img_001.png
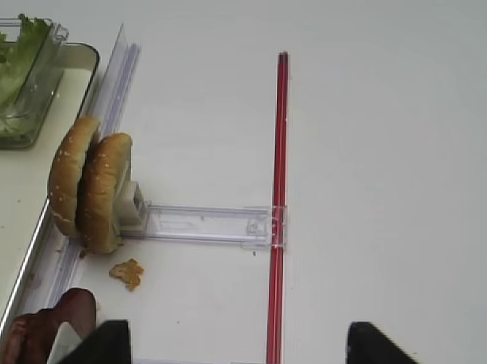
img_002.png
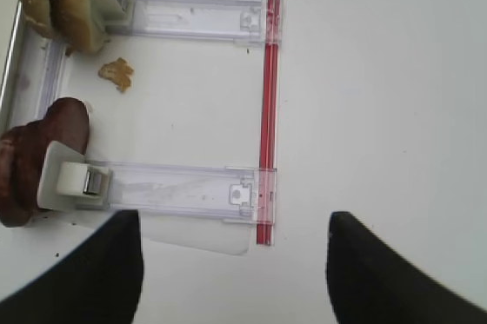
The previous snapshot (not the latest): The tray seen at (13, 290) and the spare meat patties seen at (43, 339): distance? 78 millimeters
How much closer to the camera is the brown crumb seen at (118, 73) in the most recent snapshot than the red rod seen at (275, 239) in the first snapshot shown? 78 millimeters
